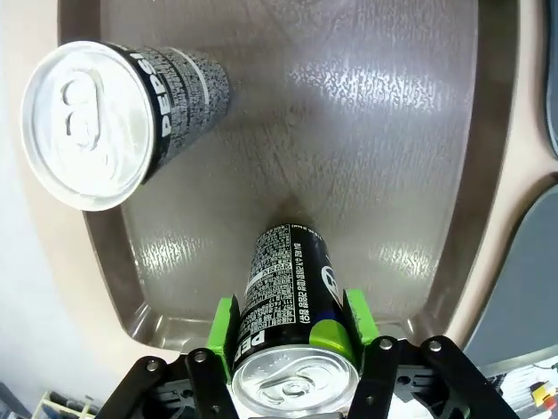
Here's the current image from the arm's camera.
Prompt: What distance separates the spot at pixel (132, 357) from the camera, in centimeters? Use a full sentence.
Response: Looking through the camera, the spot at pixel (132, 357) is about 31.4cm away.

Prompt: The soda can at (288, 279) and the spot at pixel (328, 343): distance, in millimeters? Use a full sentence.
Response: Measured in 3D, the distance from the soda can at (288, 279) to the spot at pixel (328, 343) is 43mm.

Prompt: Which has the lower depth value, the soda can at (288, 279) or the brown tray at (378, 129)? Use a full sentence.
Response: Comparing the soda can at (288, 279) with the brown tray at (378, 129), the nearer to the camera is the soda can.

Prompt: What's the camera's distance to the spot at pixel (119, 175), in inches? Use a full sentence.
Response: Seen from the camera, the spot at pixel (119, 175) lies at a depth of 3.4in.

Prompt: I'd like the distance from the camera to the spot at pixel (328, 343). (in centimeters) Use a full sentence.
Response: The camera is separated from the spot at pixel (328, 343) by 10.2cm.

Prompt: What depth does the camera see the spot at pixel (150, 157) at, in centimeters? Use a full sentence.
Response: The camera is separated from the spot at pixel (150, 157) by 8.6cm.

